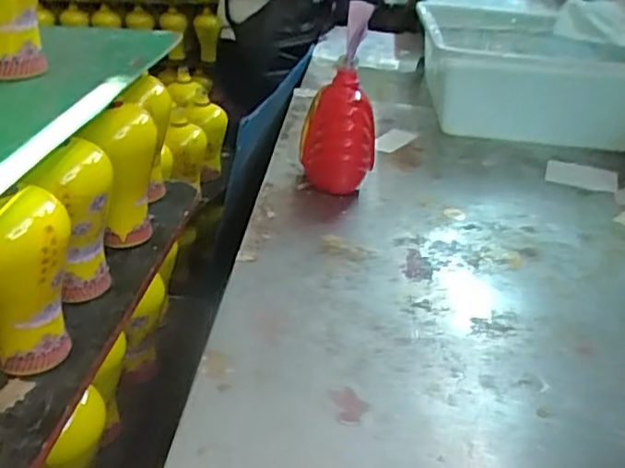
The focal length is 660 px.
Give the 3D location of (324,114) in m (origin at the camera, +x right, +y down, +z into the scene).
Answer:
(0.016, -0.149, 0.819)

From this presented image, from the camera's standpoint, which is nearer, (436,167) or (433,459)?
(433,459)

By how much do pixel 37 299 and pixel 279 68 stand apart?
943 millimetres

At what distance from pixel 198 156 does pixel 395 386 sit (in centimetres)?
95.8

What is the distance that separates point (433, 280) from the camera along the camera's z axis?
67.8 centimetres

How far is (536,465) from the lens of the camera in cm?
47.1

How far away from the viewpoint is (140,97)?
2.461ft

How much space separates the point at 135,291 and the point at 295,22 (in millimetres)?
691

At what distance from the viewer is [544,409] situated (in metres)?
0.522

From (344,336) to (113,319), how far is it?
255 mm

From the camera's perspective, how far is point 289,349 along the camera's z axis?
22.42 inches

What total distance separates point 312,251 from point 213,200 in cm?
80.1

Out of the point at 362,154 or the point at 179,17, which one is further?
the point at 179,17

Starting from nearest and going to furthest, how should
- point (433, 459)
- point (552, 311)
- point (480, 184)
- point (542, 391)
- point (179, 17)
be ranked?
1. point (433, 459)
2. point (542, 391)
3. point (552, 311)
4. point (480, 184)
5. point (179, 17)

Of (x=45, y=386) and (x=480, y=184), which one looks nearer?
(x=45, y=386)

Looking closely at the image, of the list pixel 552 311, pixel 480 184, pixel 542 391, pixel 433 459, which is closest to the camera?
pixel 433 459

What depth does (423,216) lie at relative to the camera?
80.2cm

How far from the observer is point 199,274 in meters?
1.427

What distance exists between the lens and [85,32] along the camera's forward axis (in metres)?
0.801

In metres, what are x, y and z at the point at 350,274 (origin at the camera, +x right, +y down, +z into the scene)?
(0.039, 0.041, 0.671)

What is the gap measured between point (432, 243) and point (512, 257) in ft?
0.292

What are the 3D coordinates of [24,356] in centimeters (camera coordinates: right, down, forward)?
(-26.8, 11.5, 61.1)

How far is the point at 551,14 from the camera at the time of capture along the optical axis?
108.5 cm
